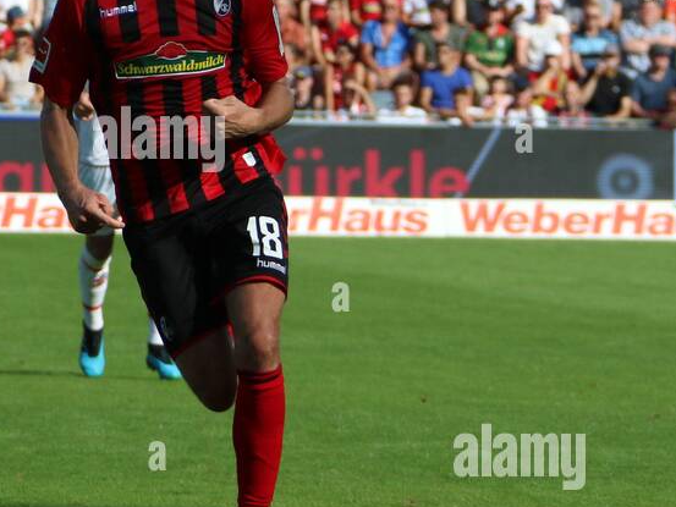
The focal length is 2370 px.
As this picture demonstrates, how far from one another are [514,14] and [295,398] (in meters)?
15.4

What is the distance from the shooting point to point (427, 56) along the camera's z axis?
27437 millimetres

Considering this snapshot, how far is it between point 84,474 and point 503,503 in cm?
181

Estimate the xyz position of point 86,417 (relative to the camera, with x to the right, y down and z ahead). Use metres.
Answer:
(-1.29, 0.84, 12.09)

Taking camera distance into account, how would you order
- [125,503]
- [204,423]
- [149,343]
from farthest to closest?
[149,343] > [204,423] > [125,503]

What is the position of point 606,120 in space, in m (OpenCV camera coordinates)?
(2.98, -1.48, 26.60)

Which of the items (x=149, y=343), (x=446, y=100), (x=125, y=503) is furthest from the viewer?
(x=446, y=100)

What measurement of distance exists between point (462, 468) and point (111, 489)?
1777 mm

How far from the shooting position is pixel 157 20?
26.6 ft

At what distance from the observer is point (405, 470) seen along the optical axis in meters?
10.6

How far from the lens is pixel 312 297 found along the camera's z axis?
19.1 metres

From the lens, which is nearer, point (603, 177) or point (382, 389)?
point (382, 389)

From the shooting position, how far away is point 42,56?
332 inches

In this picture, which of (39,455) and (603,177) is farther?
(603,177)

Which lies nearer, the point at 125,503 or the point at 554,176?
the point at 125,503

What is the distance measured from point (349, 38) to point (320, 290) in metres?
8.13

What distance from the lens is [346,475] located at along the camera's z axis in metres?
10.5

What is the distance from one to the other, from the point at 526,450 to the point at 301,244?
533 inches

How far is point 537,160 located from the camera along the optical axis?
26.3 m

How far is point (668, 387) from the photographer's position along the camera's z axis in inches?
552

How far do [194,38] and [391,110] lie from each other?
61.8 feet

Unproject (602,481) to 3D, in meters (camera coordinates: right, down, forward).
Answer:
(1.14, 0.99, 10.40)

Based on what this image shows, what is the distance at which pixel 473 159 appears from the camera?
1030 inches
